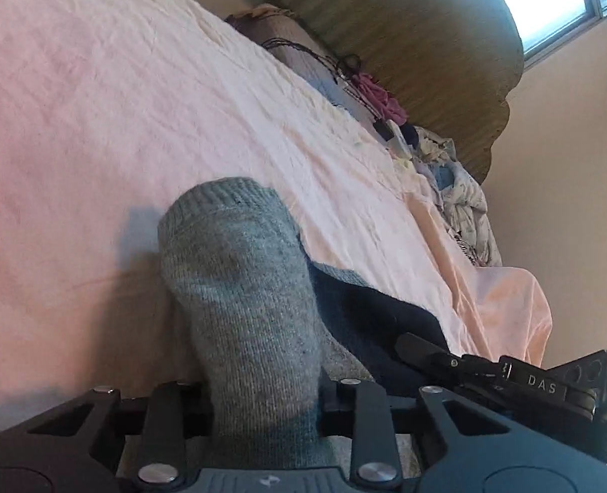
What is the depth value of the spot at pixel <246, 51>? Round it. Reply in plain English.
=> About 46 centimetres from the camera.
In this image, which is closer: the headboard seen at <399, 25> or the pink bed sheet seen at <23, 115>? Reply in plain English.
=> That's the pink bed sheet.
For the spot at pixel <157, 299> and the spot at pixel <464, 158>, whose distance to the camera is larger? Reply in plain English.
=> It's the spot at pixel <464, 158>.
